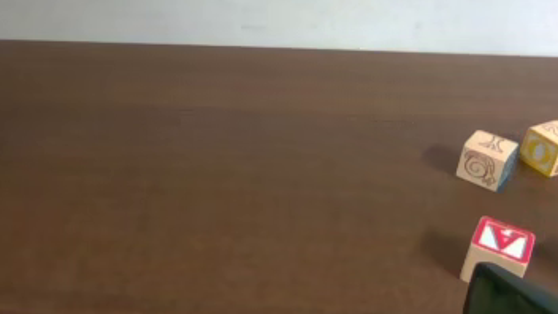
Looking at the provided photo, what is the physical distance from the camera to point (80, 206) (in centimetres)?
36.4

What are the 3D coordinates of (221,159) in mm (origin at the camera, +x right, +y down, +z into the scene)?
(-48, 2, 423)

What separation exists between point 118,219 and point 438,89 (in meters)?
0.352

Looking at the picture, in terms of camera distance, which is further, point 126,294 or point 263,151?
point 263,151

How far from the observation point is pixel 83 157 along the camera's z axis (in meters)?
0.414

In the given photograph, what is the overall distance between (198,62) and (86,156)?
206mm

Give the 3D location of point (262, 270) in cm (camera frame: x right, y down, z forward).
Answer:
(-1.1, 7.0, 32.9)

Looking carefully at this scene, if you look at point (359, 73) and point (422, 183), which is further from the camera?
point (359, 73)

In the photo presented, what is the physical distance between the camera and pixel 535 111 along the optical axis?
0.515m

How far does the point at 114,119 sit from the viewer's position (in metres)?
0.466

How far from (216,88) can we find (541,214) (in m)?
0.305

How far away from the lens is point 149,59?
0.576m

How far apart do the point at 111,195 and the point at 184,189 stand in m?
0.055

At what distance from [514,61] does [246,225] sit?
41.6 centimetres

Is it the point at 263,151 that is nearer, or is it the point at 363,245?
the point at 363,245

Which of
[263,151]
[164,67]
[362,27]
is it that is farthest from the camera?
[362,27]

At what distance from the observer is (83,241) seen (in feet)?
1.102

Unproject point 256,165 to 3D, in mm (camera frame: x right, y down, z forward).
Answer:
(-20, 7, 420)

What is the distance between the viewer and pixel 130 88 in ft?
1.701

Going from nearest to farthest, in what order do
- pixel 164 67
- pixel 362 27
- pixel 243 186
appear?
pixel 243 186 → pixel 164 67 → pixel 362 27

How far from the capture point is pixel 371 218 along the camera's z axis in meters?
0.376

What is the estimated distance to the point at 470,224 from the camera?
0.376 m

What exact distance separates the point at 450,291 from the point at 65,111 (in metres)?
0.359
